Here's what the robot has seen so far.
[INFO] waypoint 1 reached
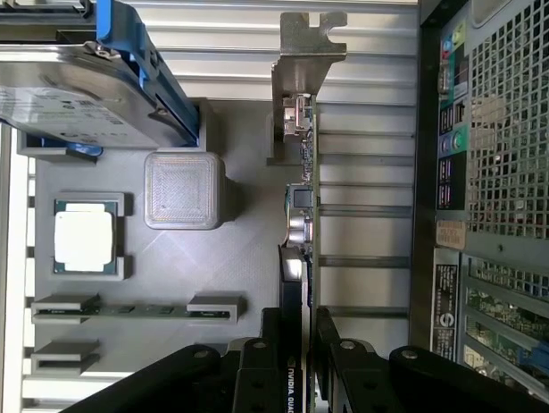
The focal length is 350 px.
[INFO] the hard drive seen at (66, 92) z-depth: 149 mm
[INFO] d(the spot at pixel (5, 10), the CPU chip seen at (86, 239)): 165 mm
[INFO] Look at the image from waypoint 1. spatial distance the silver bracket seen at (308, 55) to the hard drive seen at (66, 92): 104 mm
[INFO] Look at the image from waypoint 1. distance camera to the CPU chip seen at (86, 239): 250 mm
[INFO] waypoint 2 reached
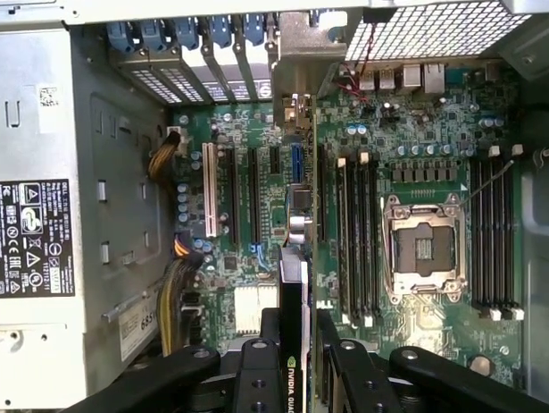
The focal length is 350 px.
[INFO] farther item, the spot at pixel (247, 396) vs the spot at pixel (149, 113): the spot at pixel (149, 113)
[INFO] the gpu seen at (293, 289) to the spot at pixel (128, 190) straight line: 162 mm
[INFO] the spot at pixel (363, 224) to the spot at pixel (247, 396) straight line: 260 mm
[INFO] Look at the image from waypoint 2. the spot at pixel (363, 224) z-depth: 327 mm
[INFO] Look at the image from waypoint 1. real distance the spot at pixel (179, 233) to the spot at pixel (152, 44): 153 mm
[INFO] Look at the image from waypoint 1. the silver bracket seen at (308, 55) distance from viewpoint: 129 mm
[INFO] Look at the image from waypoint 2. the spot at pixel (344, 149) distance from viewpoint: 327 mm
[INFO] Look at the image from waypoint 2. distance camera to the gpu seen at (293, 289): 142 mm
